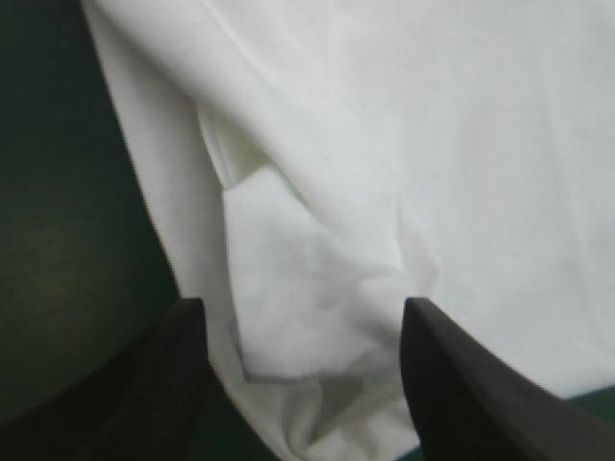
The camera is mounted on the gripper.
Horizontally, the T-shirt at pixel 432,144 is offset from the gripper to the right.
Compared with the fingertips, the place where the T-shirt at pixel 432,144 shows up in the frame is higher.
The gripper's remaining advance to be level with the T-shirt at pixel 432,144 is 6.6 cm.
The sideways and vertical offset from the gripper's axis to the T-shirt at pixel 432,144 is 4.5 cm right and 3.3 cm up.
